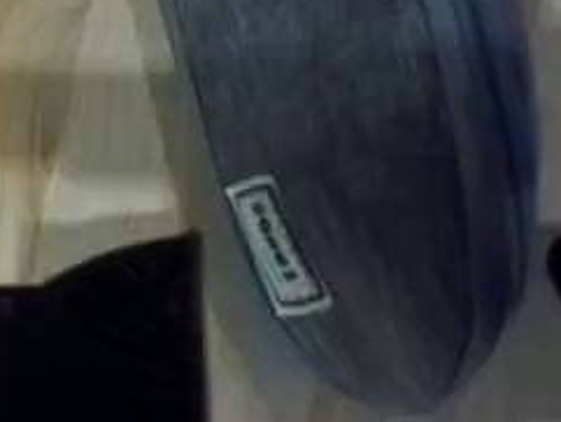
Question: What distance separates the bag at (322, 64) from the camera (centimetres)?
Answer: Around 20 centimeters.

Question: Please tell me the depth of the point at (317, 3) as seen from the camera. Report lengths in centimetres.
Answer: Around 20 centimeters.

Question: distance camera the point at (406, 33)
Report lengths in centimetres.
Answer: Around 19 centimeters.

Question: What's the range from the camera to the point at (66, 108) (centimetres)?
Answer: Around 26 centimeters.

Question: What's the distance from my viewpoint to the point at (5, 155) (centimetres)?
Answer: Around 25 centimeters.

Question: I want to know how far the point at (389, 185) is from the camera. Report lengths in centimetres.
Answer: Around 19 centimeters.

